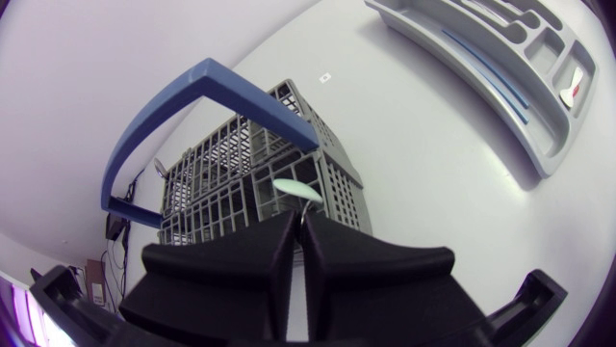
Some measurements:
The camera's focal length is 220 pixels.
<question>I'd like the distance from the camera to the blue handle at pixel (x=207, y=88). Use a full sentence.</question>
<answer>From where the picture was taken, the blue handle at pixel (x=207, y=88) is about 9.3 centimetres away.</answer>
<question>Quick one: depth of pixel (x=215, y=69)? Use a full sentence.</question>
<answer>Relative to the camera, pixel (x=215, y=69) sits at a depth of 9.2 centimetres.</answer>
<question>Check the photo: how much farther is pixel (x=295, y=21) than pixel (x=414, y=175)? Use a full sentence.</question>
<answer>The front-to-back separation from pixel (x=414, y=175) back to pixel (x=295, y=21) is 25.0 centimetres.</answer>
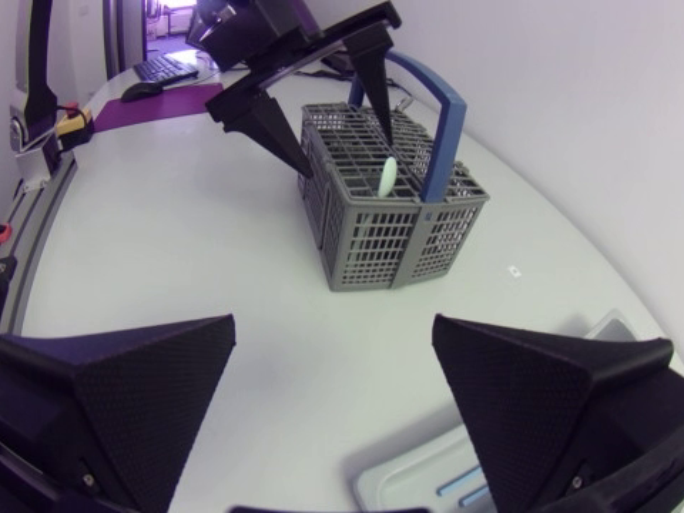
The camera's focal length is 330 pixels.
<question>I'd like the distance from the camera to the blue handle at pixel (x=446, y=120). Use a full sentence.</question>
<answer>From where the picture was taken, the blue handle at pixel (x=446, y=120) is about 21.5 centimetres away.</answer>
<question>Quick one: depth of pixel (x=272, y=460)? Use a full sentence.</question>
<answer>Relative to the camera, pixel (x=272, y=460) sits at a depth of 20.8 centimetres.</answer>
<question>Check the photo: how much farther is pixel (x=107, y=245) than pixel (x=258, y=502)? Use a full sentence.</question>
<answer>The front-to-back separation from pixel (x=258, y=502) back to pixel (x=107, y=245) is 14.4 centimetres.</answer>
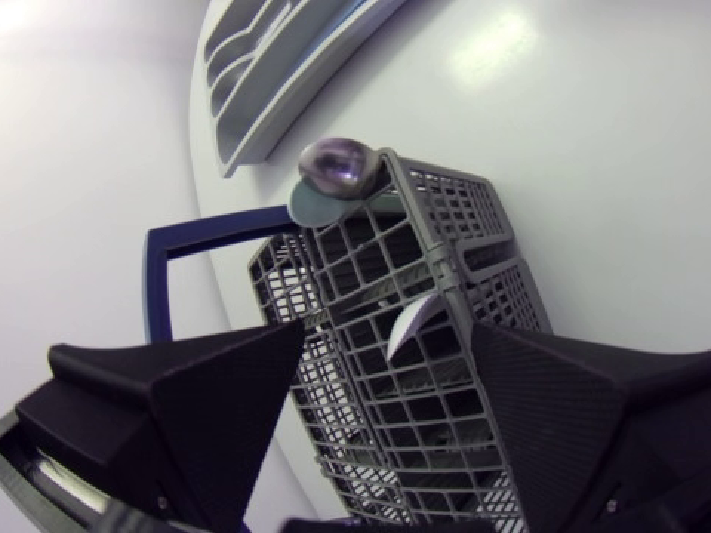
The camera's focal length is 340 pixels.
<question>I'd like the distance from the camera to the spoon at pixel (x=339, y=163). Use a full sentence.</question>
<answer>From where the picture was taken, the spoon at pixel (x=339, y=163) is about 12.8 centimetres away.</answer>
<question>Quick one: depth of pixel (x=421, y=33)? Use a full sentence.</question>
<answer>Relative to the camera, pixel (x=421, y=33) sits at a depth of 23.9 centimetres.</answer>
